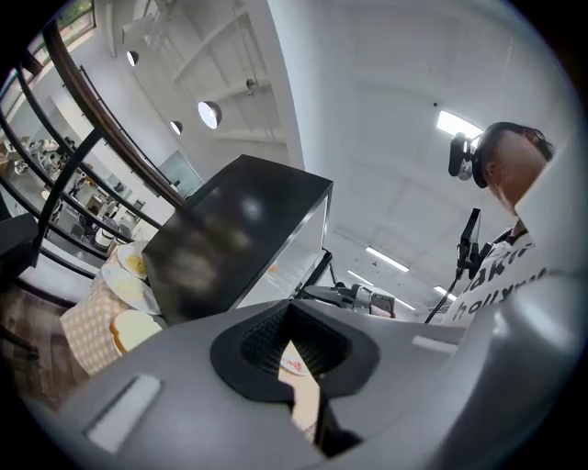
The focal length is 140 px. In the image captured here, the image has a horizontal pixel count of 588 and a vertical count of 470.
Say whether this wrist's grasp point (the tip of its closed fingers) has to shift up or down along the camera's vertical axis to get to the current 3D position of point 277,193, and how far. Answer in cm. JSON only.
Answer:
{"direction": "up", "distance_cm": 14.5}

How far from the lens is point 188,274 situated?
0.766 feet

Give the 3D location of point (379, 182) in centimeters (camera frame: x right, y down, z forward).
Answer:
(180.5, -109.2, 252.3)

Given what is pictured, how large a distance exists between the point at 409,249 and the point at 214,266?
4.598 m

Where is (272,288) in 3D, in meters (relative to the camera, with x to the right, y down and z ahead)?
(-0.090, 0.235, 0.571)

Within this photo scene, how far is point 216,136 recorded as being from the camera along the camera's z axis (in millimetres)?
3486

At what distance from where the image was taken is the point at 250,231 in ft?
0.854

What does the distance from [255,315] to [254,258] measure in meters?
0.158

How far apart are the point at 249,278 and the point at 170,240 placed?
255 mm

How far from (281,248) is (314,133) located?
5.507ft

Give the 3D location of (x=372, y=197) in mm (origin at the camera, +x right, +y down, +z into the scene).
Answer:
(1851, -857, 2934)

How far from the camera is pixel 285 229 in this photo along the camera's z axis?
25.2 centimetres

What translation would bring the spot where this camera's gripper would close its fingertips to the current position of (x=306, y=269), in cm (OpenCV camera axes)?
(4.9, 10.2, 48.8)

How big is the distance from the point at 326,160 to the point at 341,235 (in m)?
3.145

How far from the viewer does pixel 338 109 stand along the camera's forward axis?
1.487 m

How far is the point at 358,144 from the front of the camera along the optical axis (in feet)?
7.170

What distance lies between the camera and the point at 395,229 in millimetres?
3154

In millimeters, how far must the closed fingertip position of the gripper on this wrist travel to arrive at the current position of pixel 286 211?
191

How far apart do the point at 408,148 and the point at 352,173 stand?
125.4 centimetres

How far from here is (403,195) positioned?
2.362m

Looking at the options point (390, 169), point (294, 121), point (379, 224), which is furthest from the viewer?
point (379, 224)

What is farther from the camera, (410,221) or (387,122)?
(410,221)

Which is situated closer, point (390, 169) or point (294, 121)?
point (294, 121)

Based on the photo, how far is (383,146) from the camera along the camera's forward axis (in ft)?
6.330

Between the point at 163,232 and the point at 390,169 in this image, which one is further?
the point at 390,169

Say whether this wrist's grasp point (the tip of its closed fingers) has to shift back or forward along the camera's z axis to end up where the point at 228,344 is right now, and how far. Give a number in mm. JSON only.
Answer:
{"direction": "back", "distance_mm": 59}

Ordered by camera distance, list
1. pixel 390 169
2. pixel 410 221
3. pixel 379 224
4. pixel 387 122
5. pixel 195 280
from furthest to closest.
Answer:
pixel 379 224 > pixel 410 221 > pixel 390 169 > pixel 387 122 > pixel 195 280
